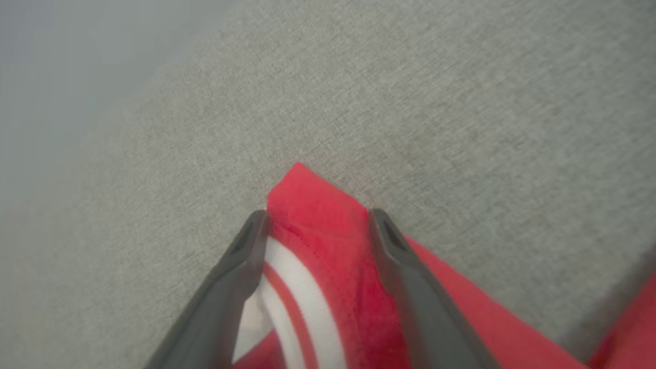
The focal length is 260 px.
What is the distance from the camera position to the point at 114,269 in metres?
0.115

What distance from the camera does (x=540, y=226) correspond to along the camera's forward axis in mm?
83

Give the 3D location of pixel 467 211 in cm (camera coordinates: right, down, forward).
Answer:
(4.7, 0.9, 8.8)

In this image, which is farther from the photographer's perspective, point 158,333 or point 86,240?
point 86,240

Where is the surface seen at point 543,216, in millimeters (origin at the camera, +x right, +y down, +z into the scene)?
(70, 10, 83)

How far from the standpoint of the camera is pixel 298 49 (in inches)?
4.77

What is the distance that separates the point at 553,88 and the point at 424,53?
0.156 ft

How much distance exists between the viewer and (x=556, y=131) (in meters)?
0.088

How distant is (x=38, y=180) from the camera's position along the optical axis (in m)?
0.148

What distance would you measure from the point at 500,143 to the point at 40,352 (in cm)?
22.8

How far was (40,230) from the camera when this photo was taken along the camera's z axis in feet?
0.443

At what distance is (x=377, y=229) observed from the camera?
0.284 ft

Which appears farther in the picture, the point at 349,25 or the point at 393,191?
the point at 349,25

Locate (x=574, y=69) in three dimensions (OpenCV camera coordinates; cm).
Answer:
(8.8, -4.1, 9.2)

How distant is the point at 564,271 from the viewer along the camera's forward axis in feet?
0.257

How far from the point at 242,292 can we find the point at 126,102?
0.453 feet

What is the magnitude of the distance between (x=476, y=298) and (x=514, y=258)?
1.8 cm

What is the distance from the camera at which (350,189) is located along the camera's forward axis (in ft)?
0.322

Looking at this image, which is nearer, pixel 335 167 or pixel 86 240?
pixel 335 167

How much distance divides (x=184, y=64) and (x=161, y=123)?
0.117 ft

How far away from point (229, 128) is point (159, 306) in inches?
3.26
